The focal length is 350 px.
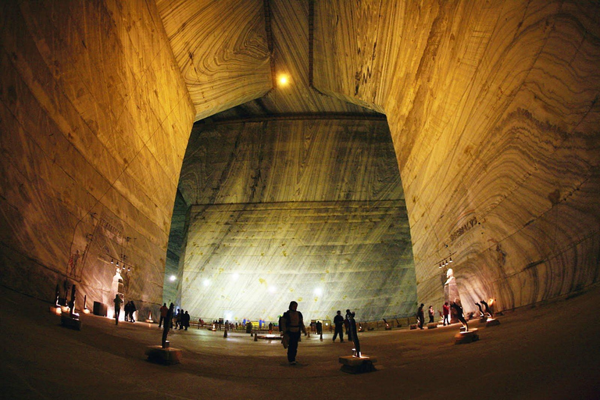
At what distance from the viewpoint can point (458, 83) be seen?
6992mm

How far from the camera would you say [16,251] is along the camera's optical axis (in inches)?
182

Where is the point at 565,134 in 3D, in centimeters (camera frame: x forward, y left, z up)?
(430, -328, 81)

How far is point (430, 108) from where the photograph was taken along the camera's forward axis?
834cm

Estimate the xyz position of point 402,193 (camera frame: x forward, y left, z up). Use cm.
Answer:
(1767, -522, 34)

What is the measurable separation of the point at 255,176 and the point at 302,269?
524cm

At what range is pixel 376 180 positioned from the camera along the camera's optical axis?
57.5 ft

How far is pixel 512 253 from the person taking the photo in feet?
18.6

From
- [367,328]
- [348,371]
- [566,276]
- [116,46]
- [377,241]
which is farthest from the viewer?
[377,241]

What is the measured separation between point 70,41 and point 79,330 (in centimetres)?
466

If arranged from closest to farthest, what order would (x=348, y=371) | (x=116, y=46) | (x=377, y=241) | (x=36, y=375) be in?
(x=36, y=375), (x=348, y=371), (x=116, y=46), (x=377, y=241)

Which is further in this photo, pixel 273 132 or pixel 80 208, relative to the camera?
pixel 273 132

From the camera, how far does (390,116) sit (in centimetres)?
1134

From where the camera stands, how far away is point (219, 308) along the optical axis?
52.9ft

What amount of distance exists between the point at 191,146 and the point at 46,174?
12.5 meters

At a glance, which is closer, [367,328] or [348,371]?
[348,371]

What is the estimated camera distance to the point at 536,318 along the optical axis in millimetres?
4133

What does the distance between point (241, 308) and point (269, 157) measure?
7.40m

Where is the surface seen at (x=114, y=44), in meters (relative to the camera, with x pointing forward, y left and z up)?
(7.16, 3.82, 3.19)

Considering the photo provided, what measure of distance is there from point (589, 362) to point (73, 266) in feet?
23.1

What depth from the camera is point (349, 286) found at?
16.2 m

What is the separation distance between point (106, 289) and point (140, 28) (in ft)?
19.5
